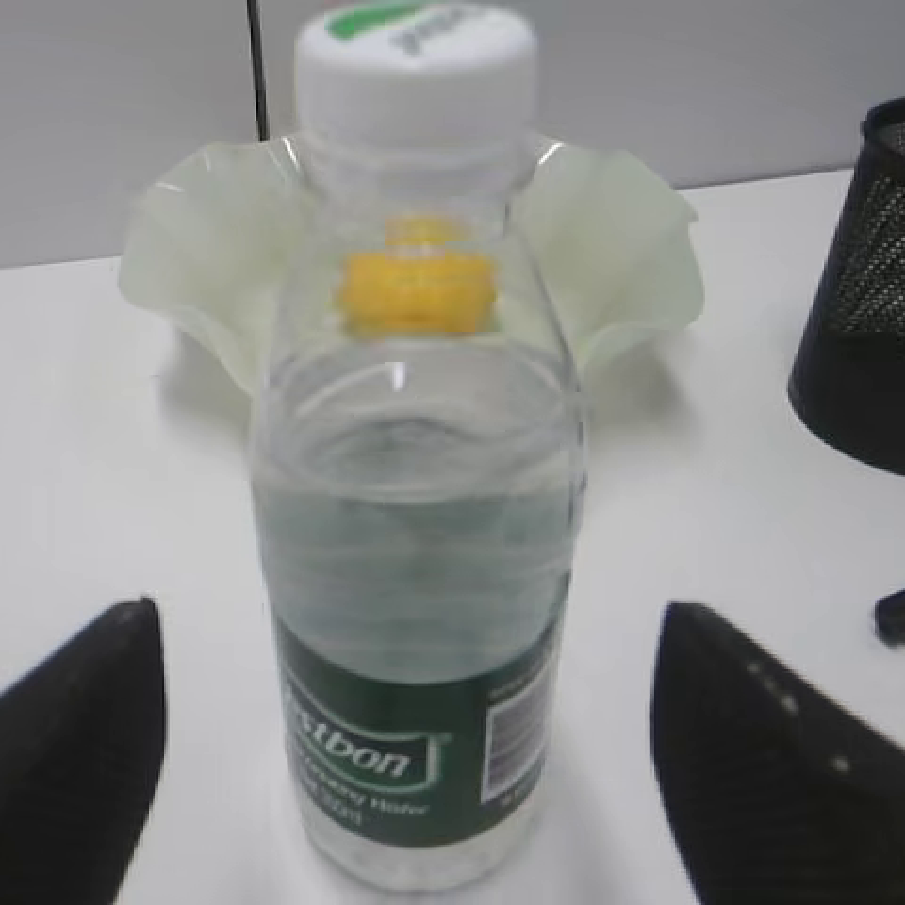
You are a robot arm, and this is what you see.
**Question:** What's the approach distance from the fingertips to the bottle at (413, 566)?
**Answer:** 2.5cm ahead.

